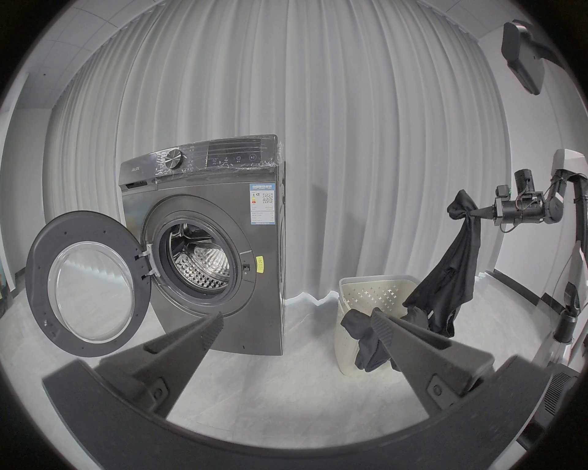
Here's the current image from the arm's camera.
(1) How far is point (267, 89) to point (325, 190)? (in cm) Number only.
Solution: 67.1
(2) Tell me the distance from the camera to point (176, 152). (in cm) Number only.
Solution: 36.0
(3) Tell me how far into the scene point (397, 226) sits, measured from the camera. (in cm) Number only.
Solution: 84.5
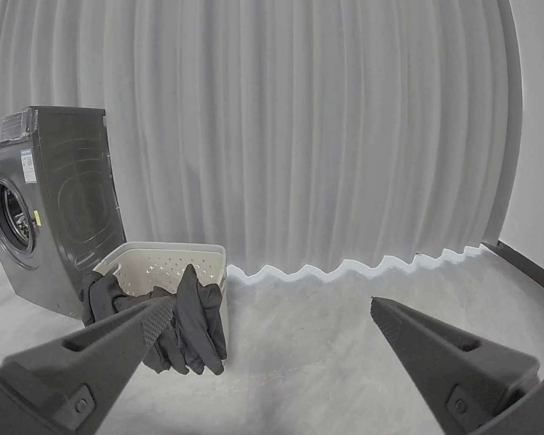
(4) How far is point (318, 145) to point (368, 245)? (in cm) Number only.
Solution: 55.8
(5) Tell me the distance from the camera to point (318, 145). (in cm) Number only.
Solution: 83.4
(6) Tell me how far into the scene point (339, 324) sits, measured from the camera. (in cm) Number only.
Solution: 81.3
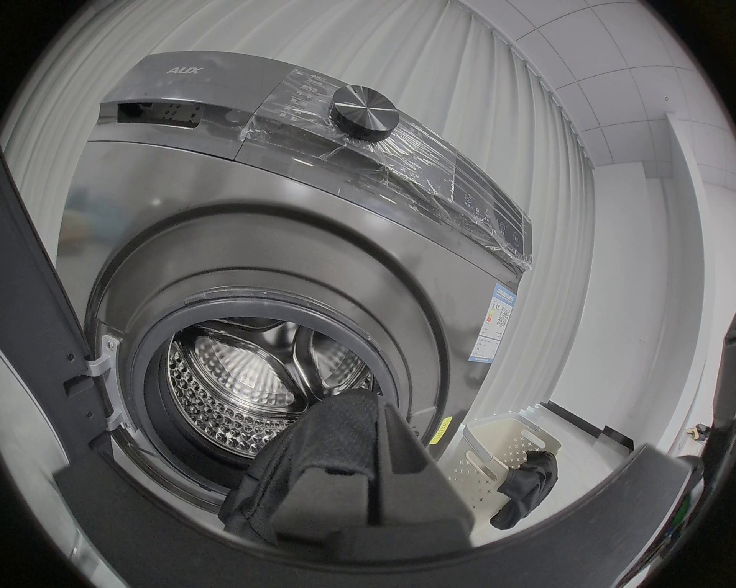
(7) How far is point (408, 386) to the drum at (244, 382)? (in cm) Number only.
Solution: 42.8
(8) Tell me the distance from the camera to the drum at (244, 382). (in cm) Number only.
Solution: 43.1
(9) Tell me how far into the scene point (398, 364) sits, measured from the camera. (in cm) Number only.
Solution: 22.4
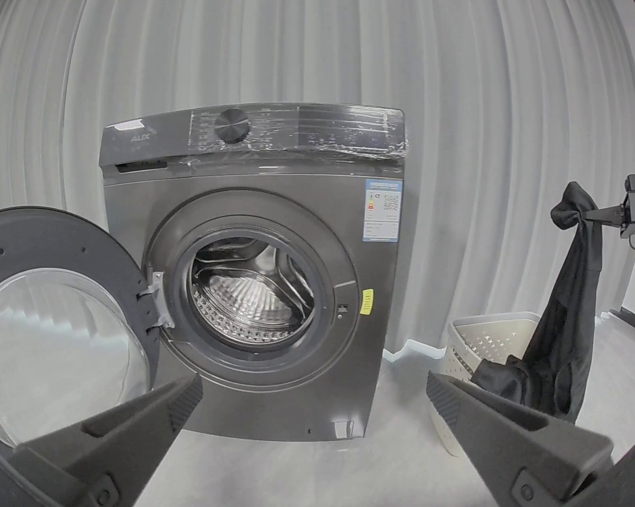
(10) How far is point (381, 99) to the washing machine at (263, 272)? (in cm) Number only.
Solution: 73.7
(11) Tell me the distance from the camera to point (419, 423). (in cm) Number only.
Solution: 66.4
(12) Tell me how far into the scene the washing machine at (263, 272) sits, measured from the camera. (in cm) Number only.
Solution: 77.2
